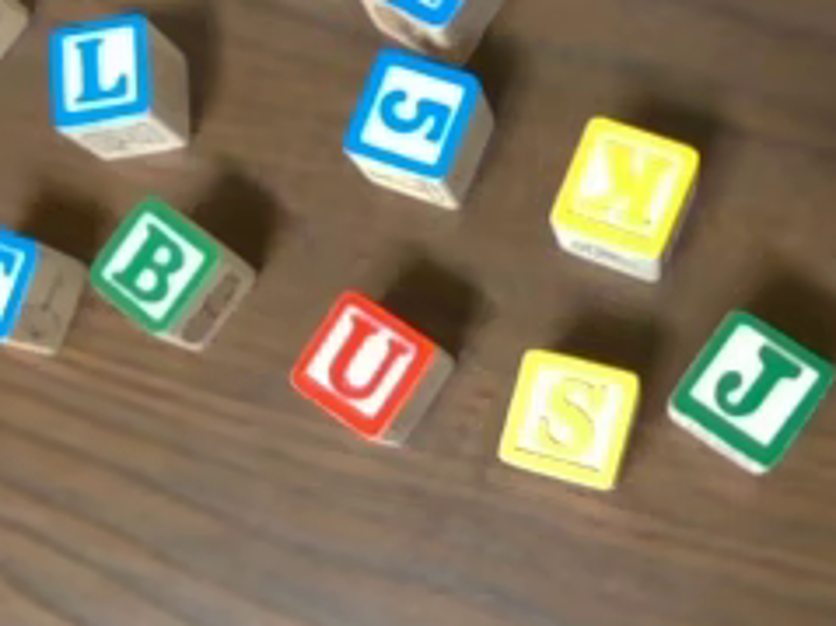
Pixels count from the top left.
In reality, the green cube seen at (757,382) is 3.0 centimeters wide.
The width of the yellow-topped end cube seen at (571,421) is 3.0 centimeters.
In camera coordinates, the green cube seen at (757,382) has a depth of 27.8 centimeters.
